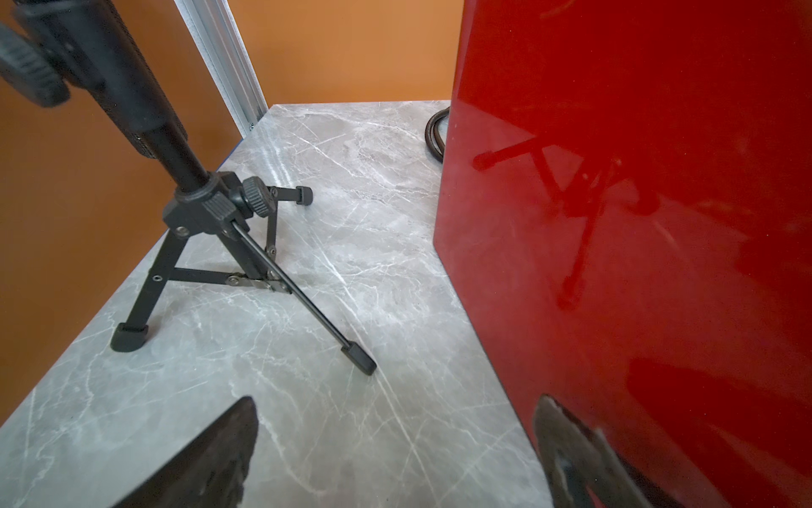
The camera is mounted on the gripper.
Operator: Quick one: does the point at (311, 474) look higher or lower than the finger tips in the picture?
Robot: In the picture, the point at (311, 474) appears lower than the finger tips.
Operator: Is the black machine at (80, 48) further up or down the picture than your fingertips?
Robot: In the picture, the black machine at (80, 48) appears further up.
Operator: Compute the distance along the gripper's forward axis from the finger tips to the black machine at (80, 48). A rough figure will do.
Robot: The gripper's remaining advance to be level with the black machine at (80, 48) is 2 inches.
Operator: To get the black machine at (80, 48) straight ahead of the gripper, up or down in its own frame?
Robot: For pointing at the black machine at (80, 48), the required vertical shift in the end effector's frame is up.
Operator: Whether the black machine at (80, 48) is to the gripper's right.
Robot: no
